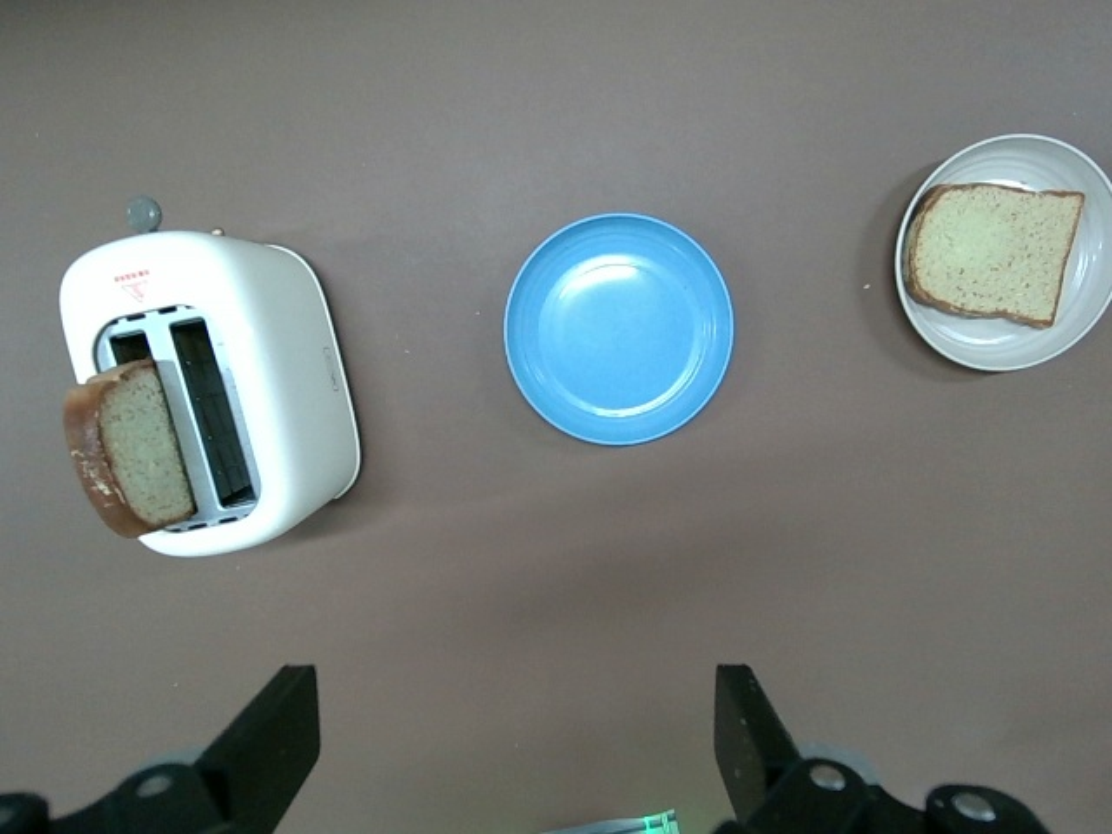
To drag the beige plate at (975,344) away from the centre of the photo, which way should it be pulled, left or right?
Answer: Right
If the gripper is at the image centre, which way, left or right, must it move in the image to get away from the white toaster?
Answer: Right
